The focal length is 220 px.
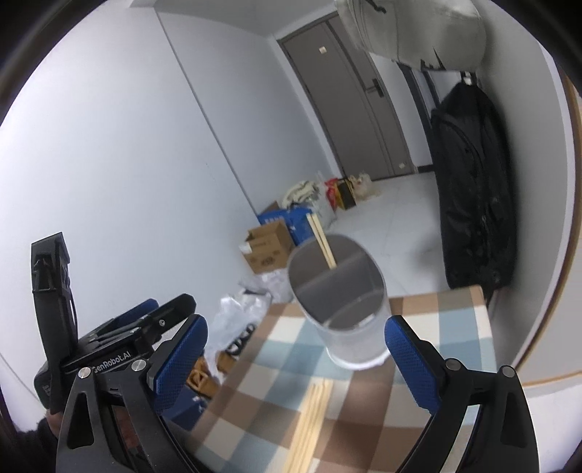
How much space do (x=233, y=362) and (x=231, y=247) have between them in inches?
25.87

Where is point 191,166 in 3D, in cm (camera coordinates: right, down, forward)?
(-59.0, -48.2, 108.3)

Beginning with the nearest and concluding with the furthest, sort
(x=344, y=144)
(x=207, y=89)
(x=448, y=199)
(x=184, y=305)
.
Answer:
(x=184, y=305)
(x=448, y=199)
(x=207, y=89)
(x=344, y=144)

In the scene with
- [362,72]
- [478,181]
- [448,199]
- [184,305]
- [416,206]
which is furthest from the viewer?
[362,72]

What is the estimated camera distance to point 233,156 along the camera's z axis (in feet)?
4.382

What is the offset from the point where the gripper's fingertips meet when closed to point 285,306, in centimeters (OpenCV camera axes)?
(-2.7, 8.3, 36.2)

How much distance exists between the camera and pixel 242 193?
54.34 inches

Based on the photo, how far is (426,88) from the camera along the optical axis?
1.389 meters

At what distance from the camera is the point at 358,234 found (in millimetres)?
1493

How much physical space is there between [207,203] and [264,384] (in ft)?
3.512

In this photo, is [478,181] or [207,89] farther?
[207,89]

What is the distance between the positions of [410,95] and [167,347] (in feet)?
8.051

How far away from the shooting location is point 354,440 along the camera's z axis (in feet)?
0.644

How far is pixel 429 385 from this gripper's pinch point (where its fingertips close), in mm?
85

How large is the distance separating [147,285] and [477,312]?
1143 mm

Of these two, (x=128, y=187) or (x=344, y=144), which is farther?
(x=344, y=144)

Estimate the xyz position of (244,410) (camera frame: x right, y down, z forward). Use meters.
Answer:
(-0.085, 0.255, 0.291)

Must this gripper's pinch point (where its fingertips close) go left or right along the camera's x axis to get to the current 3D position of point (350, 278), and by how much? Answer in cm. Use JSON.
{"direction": "right", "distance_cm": 6.9}

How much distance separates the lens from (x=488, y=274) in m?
0.307

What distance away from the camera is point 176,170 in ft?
3.314

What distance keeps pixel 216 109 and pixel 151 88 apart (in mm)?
494

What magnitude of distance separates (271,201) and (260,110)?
816 millimetres

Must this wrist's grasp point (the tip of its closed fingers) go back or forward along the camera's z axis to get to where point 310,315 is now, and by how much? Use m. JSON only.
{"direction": "forward", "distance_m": 0.132}

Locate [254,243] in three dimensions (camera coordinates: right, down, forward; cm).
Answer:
(-23.1, -4.9, 121.6)

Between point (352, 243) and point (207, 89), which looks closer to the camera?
point (352, 243)

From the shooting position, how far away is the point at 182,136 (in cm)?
102.8

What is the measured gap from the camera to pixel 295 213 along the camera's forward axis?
4.852ft
